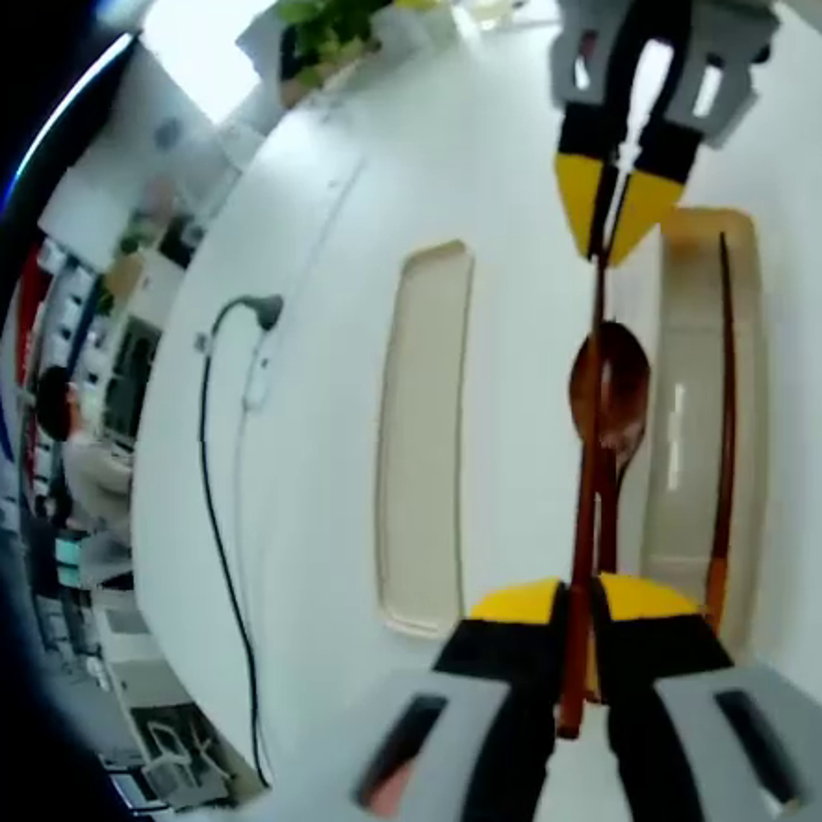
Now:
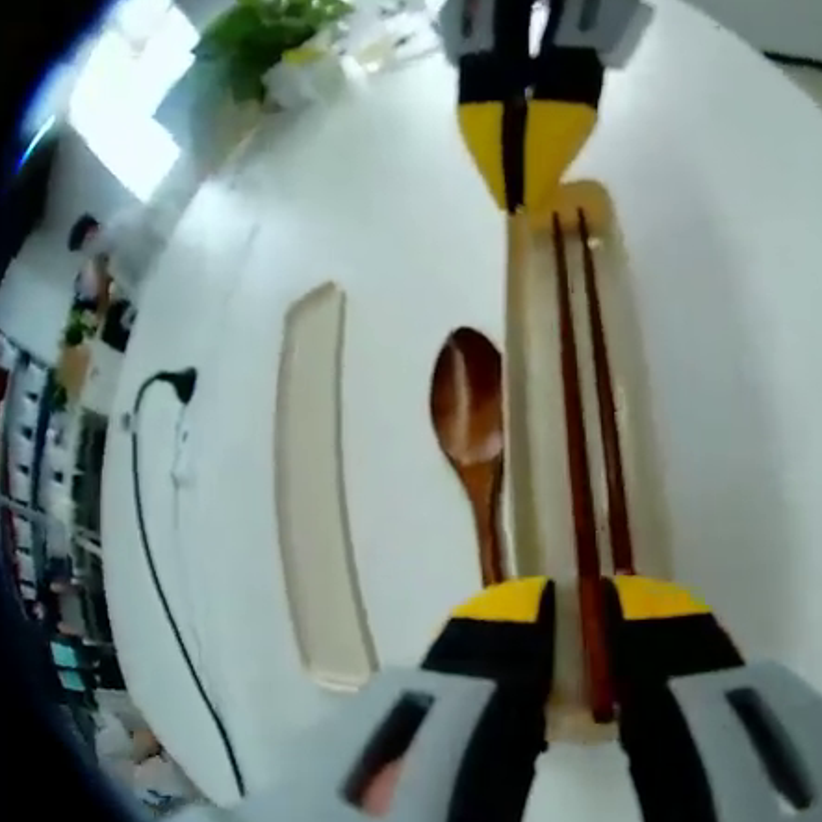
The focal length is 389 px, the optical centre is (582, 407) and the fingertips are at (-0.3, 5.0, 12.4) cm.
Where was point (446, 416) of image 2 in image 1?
[580, 400]
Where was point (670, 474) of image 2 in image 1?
[770, 485]
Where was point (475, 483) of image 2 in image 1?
[604, 467]
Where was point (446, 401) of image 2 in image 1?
[583, 387]
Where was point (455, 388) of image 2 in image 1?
[597, 377]
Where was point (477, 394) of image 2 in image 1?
[620, 386]
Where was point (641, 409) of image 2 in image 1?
[757, 425]
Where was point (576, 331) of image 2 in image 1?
[711, 346]
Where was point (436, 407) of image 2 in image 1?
[574, 390]
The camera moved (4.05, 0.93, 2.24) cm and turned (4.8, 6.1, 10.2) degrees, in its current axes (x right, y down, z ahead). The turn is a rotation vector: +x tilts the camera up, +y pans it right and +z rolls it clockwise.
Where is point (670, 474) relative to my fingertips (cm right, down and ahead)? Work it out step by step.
Match in image 1: (770, 485)
Lens distortion: too large to triangulate
Estimated depth ≈ 14.4 cm
Right of the camera = (x − centre x) × depth ÷ focal length = (670 − 582) × 14.4 ÷ 389 = 3.3 cm
Down from the camera = (y − centre y) × depth ÷ focal length = (474 − 407) × 14.4 ÷ 389 = 2.5 cm
From the fingertips = (right, down, depth) − fingertips = (3.3, 2.5, 14.4) − (-0.3, 5.0, 12.4) = (3.6, -2.5, 2.0) cm
Between the fingers? no
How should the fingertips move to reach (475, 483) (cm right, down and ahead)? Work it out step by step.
Match in image 1: (604, 467)
Lens distortion: small
Corrected for the turn = (604, 467) rotated by (-4.8, -6.1, -10.2) degrees = (576, 499)
Disparity in x = 576 − 475 = 101 px
Pixels from centre = 576 − 582 = -6 px
Depth = (focal length × move right − pixels from centre × move ahead) ÷ disparity = (389 × 4.05 − (-6) × 2.24) ÷ 101 = (1575.45 − (-13.44)) ÷ 101 = 1588.89 ÷ 101 = 15.7 cm
Right of the camera ≈ -4.5 cm
Down from the camera ≈ 3.2 cm
From the fingertips = (right, down, depth) − fingertips = (-4.5, 3.2, 15.7) − (-0.3, 5.0, 12.4) = (-4.2, -1.8, 3.3) cm
Between the fingers? no
